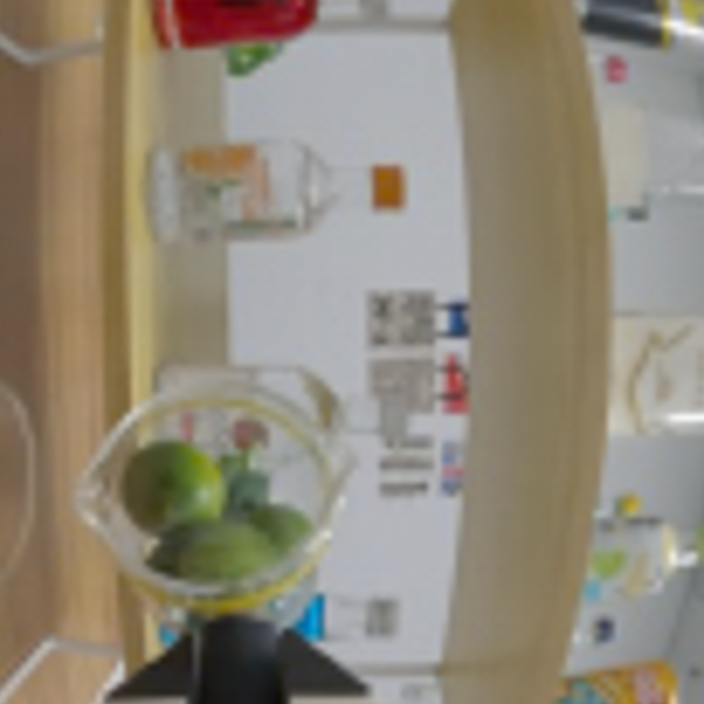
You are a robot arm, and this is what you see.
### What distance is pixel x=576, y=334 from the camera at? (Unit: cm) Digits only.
21.2

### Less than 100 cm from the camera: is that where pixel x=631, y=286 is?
No.

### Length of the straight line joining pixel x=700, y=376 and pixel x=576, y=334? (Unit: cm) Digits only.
6.6

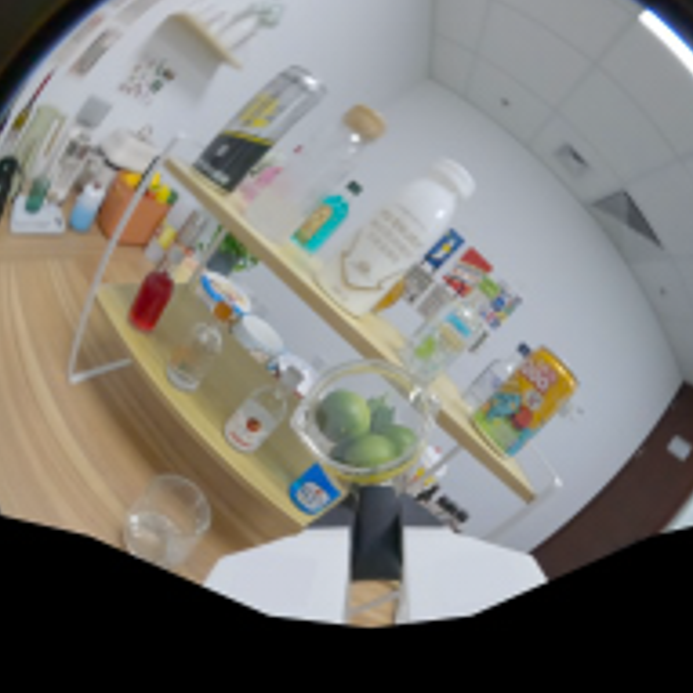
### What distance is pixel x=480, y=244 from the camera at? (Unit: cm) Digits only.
186.7

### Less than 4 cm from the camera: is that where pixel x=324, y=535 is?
No.

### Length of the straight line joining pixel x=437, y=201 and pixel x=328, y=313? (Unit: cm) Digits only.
11.9

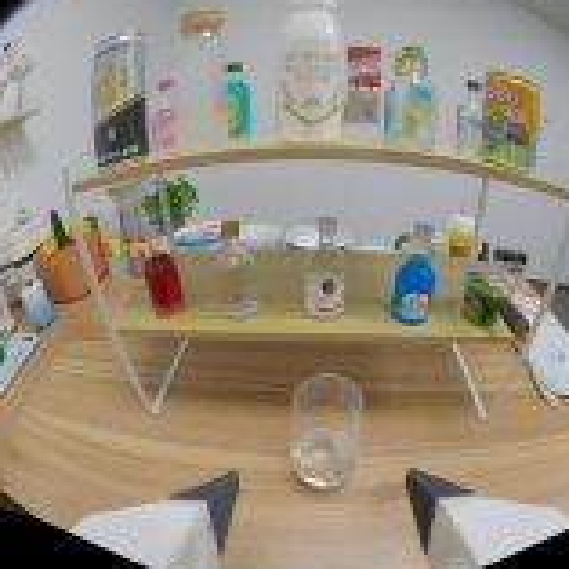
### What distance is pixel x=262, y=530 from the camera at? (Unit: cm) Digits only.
25.7

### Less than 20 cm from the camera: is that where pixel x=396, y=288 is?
No.

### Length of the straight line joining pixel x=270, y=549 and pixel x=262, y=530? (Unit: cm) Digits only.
2.3

